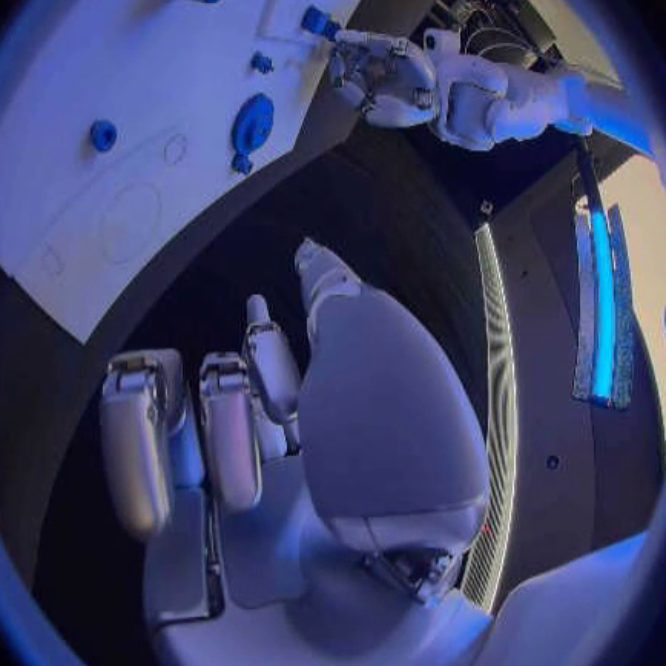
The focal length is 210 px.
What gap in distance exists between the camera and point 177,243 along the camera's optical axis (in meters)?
0.202

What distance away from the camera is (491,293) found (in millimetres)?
1937

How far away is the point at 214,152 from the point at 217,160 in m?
0.014

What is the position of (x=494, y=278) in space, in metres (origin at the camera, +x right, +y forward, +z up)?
(1.883, 1.958, 0.497)

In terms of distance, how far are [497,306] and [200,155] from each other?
2.548 meters

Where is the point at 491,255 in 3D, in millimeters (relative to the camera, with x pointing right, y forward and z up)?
(1978, 2075, 757)

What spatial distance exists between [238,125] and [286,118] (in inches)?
4.56

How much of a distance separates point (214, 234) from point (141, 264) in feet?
0.488

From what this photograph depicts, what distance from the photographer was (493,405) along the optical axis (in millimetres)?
1478

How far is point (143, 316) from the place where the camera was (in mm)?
202

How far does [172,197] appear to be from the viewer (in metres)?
0.144

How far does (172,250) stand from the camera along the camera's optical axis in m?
0.201

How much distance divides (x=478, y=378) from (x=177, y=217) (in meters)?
1.925

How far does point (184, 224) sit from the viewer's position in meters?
0.188

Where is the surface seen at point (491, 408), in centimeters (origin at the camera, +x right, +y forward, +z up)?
(140.0, 147.3, -53.1)

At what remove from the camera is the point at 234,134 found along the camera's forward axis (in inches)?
6.42

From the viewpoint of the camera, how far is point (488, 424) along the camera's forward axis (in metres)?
1.432
